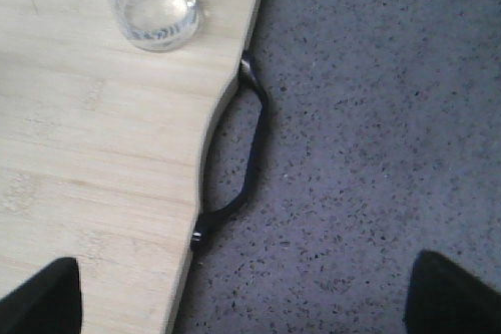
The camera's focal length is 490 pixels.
would 0.085 m of forward travel leave the gripper short of the cutting board located at (68,133) Answer: Yes.
am i left of the cutting board located at (68,133) Answer: No.
